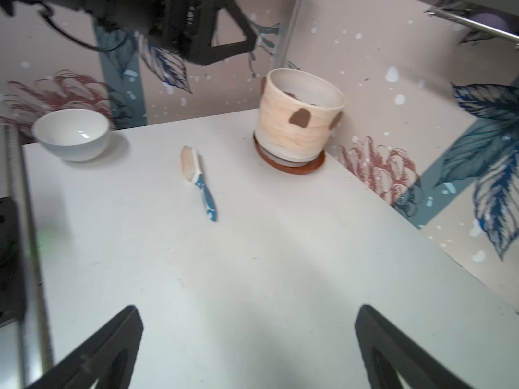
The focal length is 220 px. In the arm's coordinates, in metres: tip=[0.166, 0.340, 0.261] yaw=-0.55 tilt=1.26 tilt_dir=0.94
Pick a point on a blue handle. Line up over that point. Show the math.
Blue handle: at (206, 196)
Going straight down, the gripper lands at: (198, 387)
Gap right in the image ≈ -0.030 m, ignoring height (the point only appears right of the landing spot because of the viewpoint)
Gap up in the image ≈ 0.276 m
Image right, in the arm's axes = (cos(yaw), sin(yaw)) = (cos(-0.55), sin(-0.55)) = (0.853, -0.523)
Image up, in the arm's axes = (-sin(yaw), cos(yaw)) = (0.523, 0.853)
Move = gap right * image right + gap up * image up = -0.030 * (0.853, -0.523) + 0.276 * (0.523, 0.853) = (0.119, 0.251) m
Goal = tip + move = (0.166, 0.340) + (0.119, 0.251) = (0.285, 0.591) m
Length of the move = sqrt(0.119^2 + 0.251^2) = 0.278 m
Lined up before the move (within 0.02 m)? 0.278 >= 0.02, so no
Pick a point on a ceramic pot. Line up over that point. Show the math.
Ceramic pot: at (293, 101)
Going straight down, the gripper lands at: (198, 387)
Gap right in the image ≈ 0.115 m
Gap up in the image ≈ 0.423 m
Image right, in the arm's axes = (cos(yaw), sin(yaw)) = (cos(-0.55), sin(-0.55)) = (0.853, -0.523)
Image up, in the arm's axes = (-sin(yaw), cos(yaw)) = (0.523, 0.853)
Move = gap right * image right + gap up * image up = 0.115 * (0.853, -0.523) + 0.423 * (0.523, 0.853) = (0.319, 0.301) m
Goal = tip + move = (0.166, 0.340) + (0.319, 0.301) = (0.485, 0.641) m
Length of the move = sqrt(0.319^2 + 0.301^2) = 0.439 m
Lined up before the move (within 0.02 m)? 0.439 >= 0.02, so no
